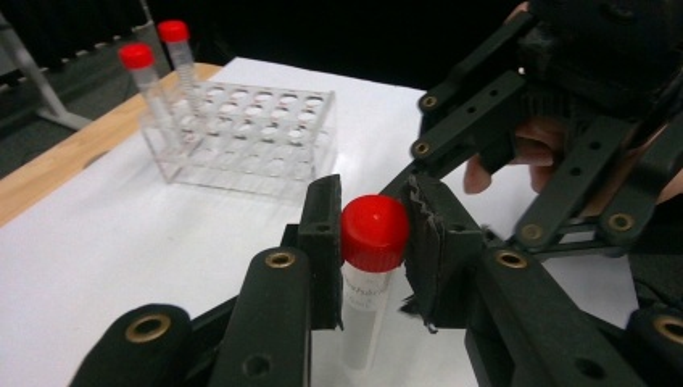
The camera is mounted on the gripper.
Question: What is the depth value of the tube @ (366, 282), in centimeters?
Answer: 10.3

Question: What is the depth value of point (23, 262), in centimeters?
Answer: 27.8

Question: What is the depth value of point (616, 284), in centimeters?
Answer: 25.7

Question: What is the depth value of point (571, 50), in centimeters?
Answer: 12.5

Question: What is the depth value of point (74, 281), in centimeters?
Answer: 26.6

